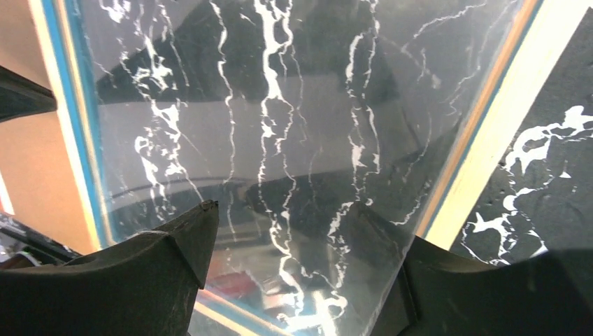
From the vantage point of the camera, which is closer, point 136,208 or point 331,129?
point 331,129

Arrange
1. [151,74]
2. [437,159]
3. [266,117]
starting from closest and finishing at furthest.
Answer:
1. [437,159]
2. [266,117]
3. [151,74]

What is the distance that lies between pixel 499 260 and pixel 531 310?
18.0 centimetres

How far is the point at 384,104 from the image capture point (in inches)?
6.96

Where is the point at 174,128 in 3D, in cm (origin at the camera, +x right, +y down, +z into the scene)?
(-10.1, -3.5, 25.0)

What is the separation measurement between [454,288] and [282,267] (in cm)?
22.9

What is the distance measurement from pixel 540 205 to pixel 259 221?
0.626 ft

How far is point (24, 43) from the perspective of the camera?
27.2 cm

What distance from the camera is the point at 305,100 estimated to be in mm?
195

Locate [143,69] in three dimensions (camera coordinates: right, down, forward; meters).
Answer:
(-0.120, -0.080, 0.237)

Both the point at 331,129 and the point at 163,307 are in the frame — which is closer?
the point at 163,307

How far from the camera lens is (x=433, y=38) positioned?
0.503ft

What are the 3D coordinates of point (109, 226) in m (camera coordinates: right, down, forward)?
(-0.218, 0.064, 0.349)

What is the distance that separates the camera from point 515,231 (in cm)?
17.8

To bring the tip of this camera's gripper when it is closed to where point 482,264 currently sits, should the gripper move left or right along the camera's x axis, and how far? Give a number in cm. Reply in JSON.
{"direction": "right", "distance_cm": 5.4}

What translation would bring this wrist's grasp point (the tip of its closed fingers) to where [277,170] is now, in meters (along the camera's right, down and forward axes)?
(-0.006, -0.018, 0.078)

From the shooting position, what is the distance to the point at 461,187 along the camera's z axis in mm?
178

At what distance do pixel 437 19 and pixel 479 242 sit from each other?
0.443 ft

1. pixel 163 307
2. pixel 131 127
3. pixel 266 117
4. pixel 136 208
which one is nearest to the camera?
pixel 163 307

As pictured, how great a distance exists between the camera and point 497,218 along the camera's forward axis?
179mm

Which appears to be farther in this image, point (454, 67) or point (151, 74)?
point (151, 74)

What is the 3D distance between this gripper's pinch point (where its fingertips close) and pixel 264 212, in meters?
0.104

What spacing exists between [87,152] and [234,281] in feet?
0.635

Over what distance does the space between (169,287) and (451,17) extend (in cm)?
16.9

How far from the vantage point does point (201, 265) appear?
125 millimetres

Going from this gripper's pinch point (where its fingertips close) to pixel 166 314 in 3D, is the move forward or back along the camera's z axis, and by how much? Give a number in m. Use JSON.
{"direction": "back", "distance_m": 0.058}

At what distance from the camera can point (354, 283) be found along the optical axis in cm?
24.5
